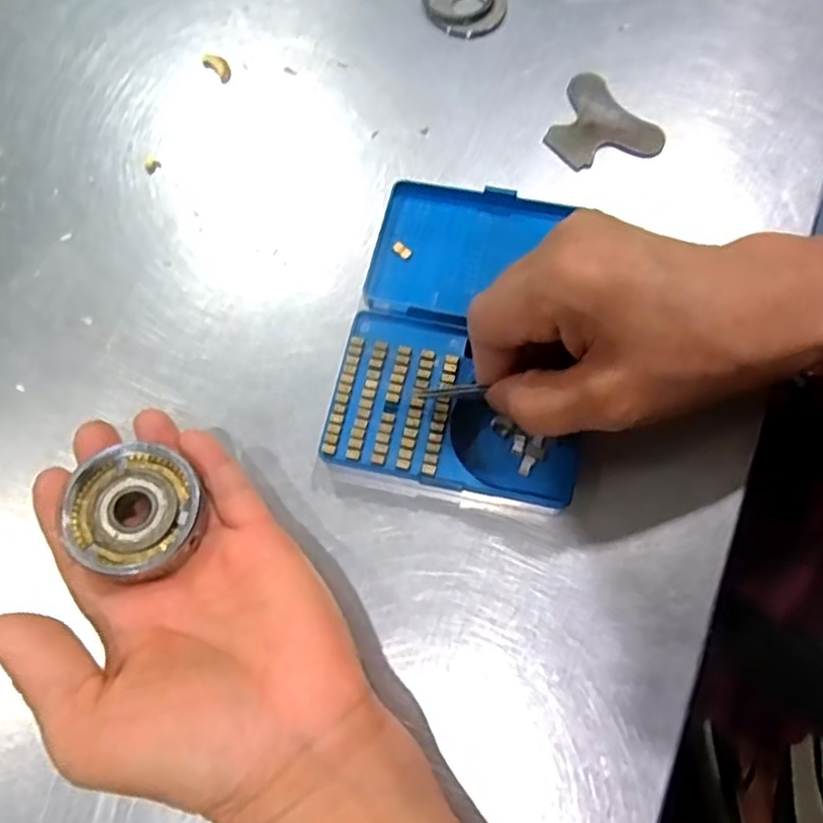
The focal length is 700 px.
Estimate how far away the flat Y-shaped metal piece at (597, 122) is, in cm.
35.9
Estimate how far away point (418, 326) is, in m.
0.298
